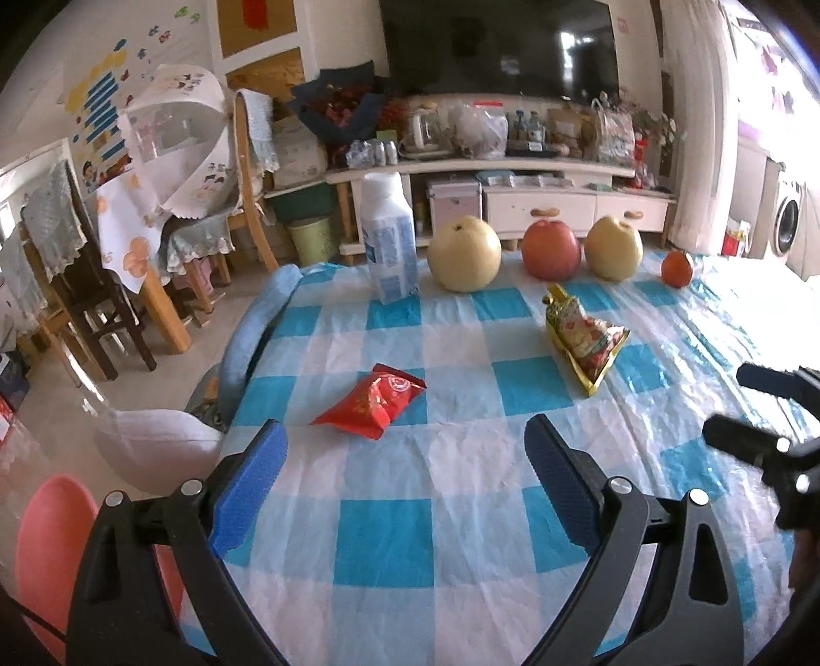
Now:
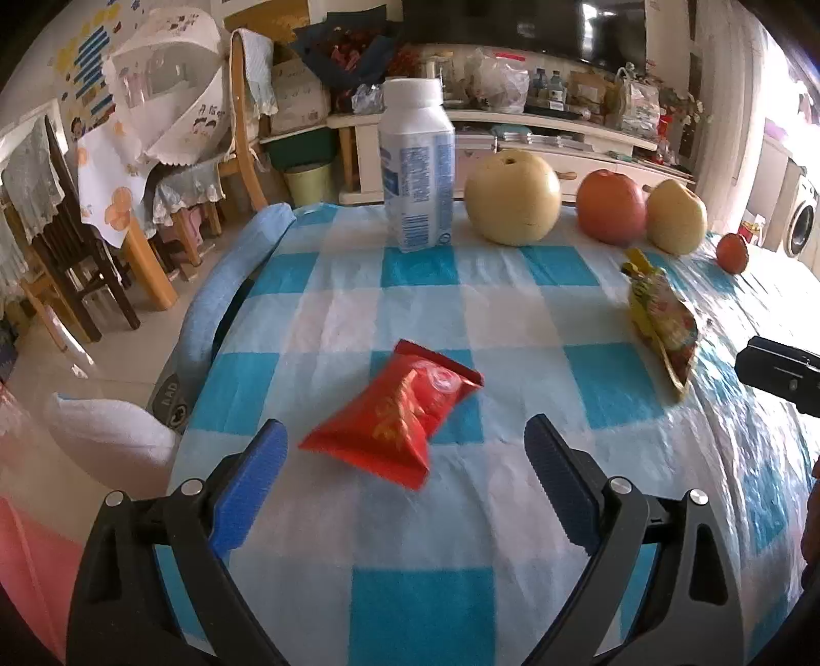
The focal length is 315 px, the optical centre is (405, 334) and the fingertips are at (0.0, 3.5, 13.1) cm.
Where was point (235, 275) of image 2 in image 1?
[260, 323]
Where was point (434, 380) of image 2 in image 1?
[392, 384]
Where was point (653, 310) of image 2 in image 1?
[563, 329]
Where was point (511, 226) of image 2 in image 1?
[462, 277]
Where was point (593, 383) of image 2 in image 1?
[511, 386]
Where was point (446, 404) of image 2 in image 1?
[401, 399]
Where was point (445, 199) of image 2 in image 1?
[410, 262]
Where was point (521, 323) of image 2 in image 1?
[463, 349]
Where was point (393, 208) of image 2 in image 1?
[373, 271]
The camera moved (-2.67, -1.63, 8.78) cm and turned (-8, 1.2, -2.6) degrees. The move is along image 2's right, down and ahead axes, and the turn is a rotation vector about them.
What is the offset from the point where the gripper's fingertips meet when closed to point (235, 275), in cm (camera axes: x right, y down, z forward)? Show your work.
Match in image 1: (260, 323)
Lens distortion: too large to triangulate
Depth ≈ 23.2 cm
Right of the camera ≈ -14.2 cm
Down from the camera ≈ -4.9 cm
Offset = (right, down, depth) - fingertips = (-14.2, -4.9, 23.2) - (0.0, 3.5, 13.1) = (-14.2, -8.4, 10.1) cm
Is that point where the fingertips would close? no
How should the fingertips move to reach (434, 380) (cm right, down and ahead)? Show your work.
Match in image 1: (392, 384)
Lens distortion: small
Corrected for the turn = (392, 384) rotated by (8, -1.2, 2.6) degrees = (384, 339)
Parallax in x = 384 - 434 = -50 px
Pixels from centre = 384 - 405 = -21 px
Depth = (focal length × move right - pixels from centre × move ahead) / parallax = (315 × (-2.67) - (-21) × 8.78) / (-50) = (-841.05 - (-184.38)) / (-50) = -656.67 / (-50) = 13.1 cm
Right of the camera = (x - centre x) × depth / focal length = (434 - 405) × 13.1 / 315 = 1.2 cm
Down from the camera = (y - centre y) × depth / focal length = (380 - 334) × 13.1 / 315 = 1.9 cm
Offset = (right, down, depth) - fingertips = (1.2, 1.9, 13.1) - (0.0, 3.5, 13.1) = (1.2, -1.6, 0.0) cm
Is that point where the fingertips would close? maybe
